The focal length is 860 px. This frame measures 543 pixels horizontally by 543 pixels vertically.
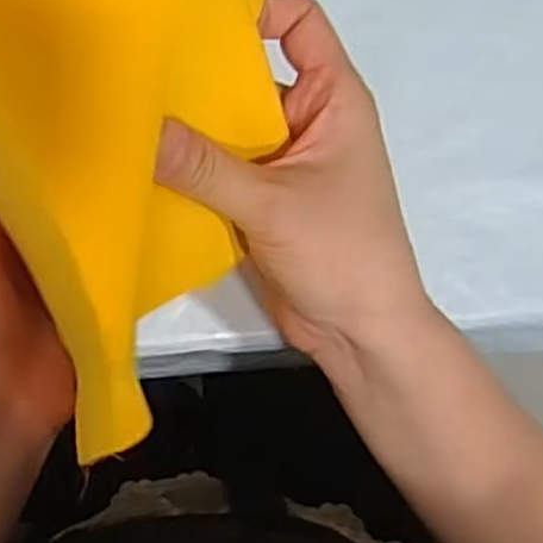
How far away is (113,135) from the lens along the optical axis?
0.712ft

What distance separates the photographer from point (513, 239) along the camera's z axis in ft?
1.511

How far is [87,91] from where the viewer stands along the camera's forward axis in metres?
0.216

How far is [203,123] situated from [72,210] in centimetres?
8.9

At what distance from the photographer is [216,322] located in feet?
1.407

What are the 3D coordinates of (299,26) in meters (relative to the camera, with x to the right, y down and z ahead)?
(0.010, -0.090, 0.312)

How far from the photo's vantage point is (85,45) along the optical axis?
21.6 centimetres

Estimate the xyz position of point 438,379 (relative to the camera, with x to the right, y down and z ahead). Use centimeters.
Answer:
(6.0, 3.9, 32.2)

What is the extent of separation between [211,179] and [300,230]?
0.111ft

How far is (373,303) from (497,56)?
22.8 cm

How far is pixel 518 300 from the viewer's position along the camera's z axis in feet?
1.478

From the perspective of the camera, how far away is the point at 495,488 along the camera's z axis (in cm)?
35.4

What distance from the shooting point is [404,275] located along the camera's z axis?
0.312 metres

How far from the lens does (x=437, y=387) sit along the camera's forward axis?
12.74 inches

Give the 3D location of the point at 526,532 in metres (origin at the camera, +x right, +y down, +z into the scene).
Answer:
(0.102, 0.105, 0.362)

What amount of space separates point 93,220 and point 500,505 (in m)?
0.224
